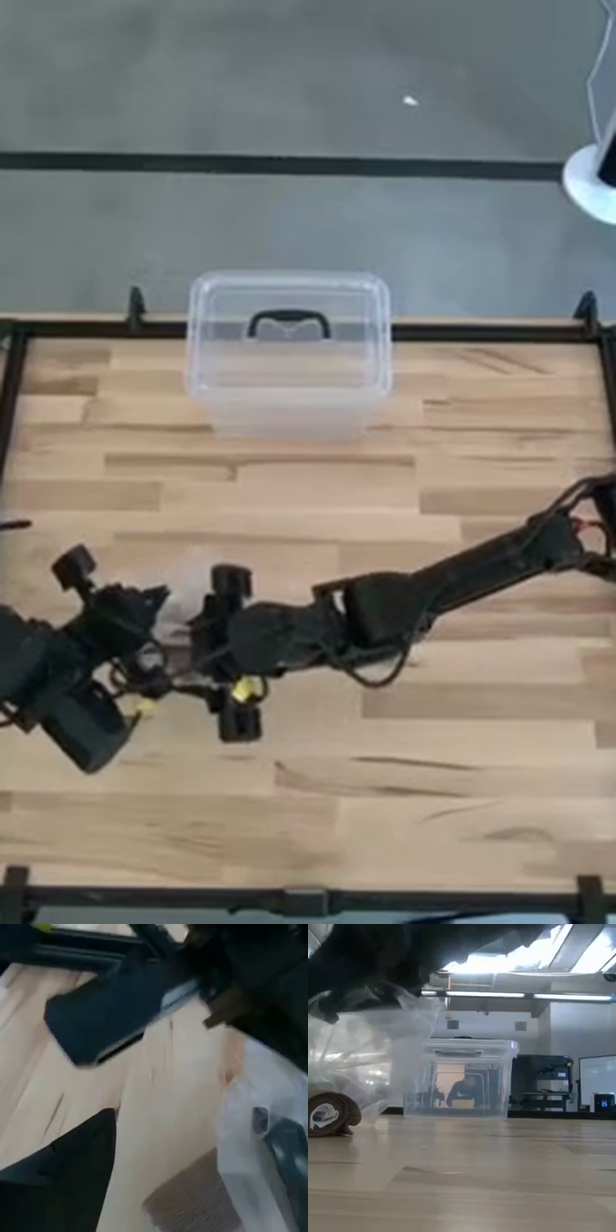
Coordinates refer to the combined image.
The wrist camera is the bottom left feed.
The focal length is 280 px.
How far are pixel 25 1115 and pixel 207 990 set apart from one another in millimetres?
182

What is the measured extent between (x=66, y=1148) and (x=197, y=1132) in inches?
6.44

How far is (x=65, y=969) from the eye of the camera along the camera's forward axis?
33.8 cm

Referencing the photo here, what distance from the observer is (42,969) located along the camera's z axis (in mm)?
335

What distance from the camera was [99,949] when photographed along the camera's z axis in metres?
0.360

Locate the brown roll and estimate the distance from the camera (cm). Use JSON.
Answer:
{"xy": [191, 1193], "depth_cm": 19.4}

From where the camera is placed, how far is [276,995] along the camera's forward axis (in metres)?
0.092

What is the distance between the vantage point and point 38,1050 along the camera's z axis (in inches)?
10.27

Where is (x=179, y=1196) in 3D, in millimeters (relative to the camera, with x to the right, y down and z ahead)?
(18, 82, 192)

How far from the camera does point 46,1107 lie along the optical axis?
0.227 metres

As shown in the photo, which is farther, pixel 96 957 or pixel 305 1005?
pixel 96 957

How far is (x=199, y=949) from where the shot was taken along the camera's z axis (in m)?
0.093

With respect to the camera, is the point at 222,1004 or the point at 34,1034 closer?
the point at 222,1004

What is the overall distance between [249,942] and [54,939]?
346 millimetres

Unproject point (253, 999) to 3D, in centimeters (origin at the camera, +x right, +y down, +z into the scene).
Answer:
(3.5, -2.7, 9.5)

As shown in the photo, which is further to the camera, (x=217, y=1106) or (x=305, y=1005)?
(x=217, y=1106)

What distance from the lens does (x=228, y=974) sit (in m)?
0.094

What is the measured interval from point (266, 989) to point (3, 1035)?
0.840 ft
